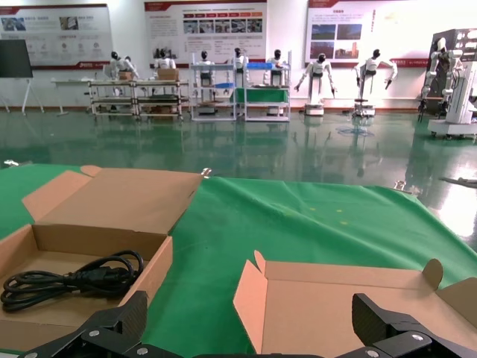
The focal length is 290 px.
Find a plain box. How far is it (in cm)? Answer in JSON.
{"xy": [165, 74], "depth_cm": 518.8}
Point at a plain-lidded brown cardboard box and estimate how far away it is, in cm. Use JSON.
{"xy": [95, 214], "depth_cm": 50.6}
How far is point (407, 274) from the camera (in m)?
0.452
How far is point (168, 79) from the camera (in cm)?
521.9
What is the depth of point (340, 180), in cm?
288.2
